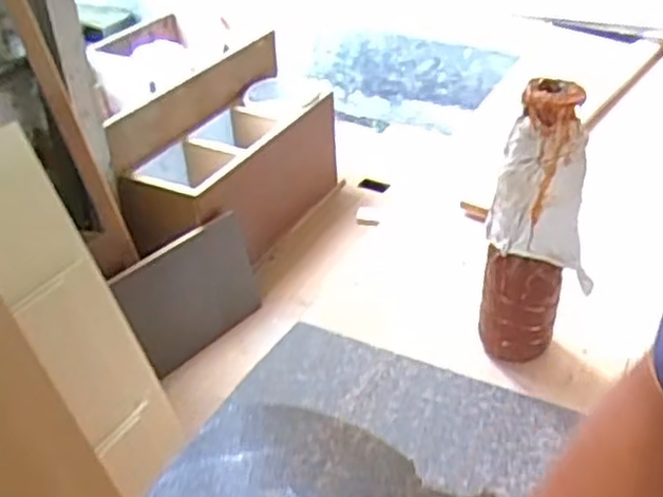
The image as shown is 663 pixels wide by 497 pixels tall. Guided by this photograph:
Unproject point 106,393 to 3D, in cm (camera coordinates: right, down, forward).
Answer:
(-41.6, 26.7, 142.0)

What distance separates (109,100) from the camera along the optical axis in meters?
2.20

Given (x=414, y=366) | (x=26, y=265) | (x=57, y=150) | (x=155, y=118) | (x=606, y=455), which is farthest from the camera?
(x=155, y=118)

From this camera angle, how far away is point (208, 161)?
6.752ft

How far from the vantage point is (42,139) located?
1.75 metres

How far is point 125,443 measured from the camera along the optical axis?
1.42m

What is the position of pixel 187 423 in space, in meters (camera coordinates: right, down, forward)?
(-0.289, 0.353, 1.541)

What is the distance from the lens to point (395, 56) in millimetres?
2703

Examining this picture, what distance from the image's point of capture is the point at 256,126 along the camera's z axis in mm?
2220

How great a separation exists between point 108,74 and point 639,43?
140.7 cm

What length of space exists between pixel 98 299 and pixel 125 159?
588mm

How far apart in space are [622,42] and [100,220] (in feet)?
3.99

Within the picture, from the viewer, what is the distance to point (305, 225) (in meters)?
2.23

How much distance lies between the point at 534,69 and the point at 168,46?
1118 millimetres

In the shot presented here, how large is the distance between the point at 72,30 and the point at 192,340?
0.76m

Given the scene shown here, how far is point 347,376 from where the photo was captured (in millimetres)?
833

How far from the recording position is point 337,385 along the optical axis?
82.2 cm

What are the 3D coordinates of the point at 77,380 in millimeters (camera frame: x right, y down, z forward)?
(-459, 239, 1393)

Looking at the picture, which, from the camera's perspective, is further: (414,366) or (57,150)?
(57,150)

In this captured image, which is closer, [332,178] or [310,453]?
[310,453]

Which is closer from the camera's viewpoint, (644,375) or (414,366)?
(644,375)

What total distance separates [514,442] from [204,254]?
1.27m

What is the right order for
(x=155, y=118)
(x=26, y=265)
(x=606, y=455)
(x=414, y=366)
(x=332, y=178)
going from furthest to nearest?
(x=332, y=178) → (x=155, y=118) → (x=26, y=265) → (x=414, y=366) → (x=606, y=455)
